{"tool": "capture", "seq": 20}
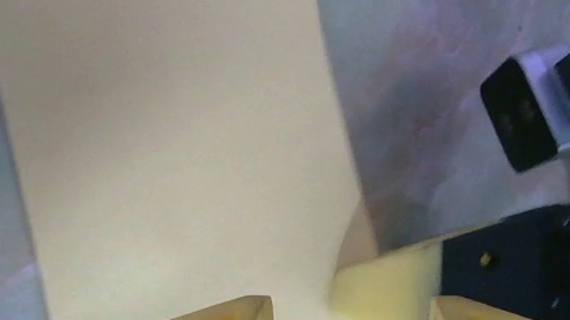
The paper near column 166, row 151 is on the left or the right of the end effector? Left
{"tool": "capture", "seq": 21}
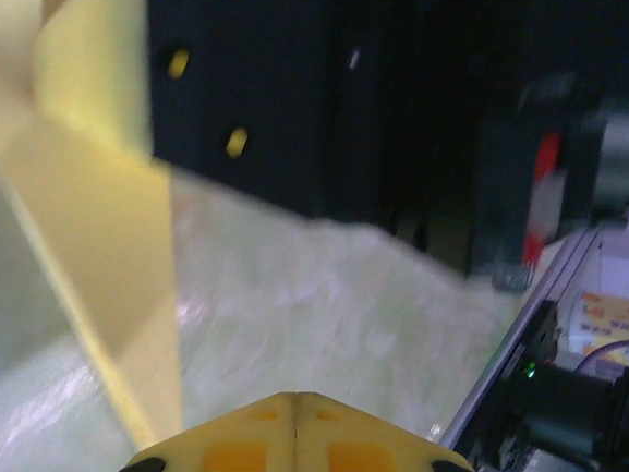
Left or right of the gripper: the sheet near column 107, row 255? Left
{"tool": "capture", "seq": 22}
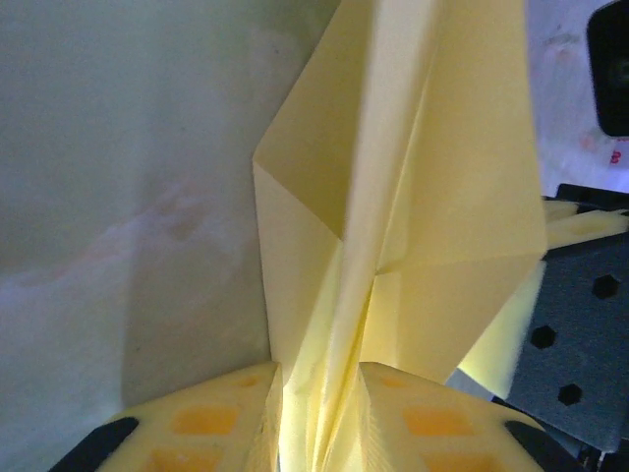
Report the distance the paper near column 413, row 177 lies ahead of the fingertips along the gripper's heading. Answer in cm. Approximately 1.8 centimetres
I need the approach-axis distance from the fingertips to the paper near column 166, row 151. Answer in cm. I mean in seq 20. Approximately 5.7 centimetres
